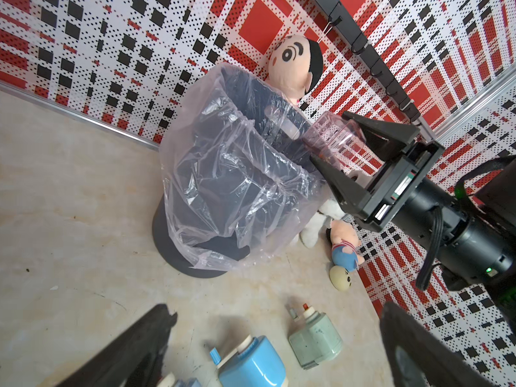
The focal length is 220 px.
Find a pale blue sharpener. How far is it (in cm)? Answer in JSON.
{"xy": [252, 366], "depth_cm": 29.2}
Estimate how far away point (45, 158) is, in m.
0.36
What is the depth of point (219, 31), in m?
0.44
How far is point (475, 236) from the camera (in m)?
0.20
